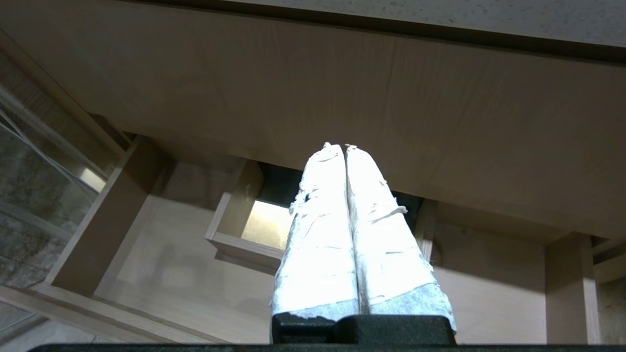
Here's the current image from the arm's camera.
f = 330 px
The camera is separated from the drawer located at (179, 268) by 70 cm.
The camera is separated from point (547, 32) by 24 cm.
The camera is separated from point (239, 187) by 67 cm.
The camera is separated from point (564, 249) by 60 cm.
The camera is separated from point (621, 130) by 32 cm.
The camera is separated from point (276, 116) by 46 cm.
